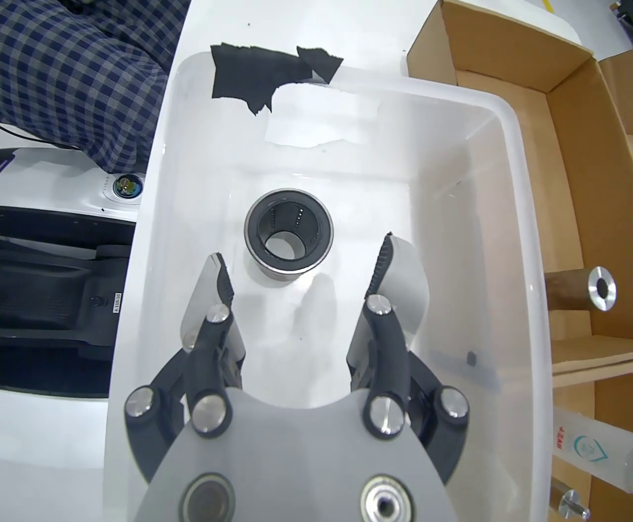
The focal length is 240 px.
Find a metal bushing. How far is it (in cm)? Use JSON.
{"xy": [291, 214], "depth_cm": 15.7}
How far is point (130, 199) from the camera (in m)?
0.404
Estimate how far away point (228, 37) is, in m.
0.232
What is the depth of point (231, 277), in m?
0.190
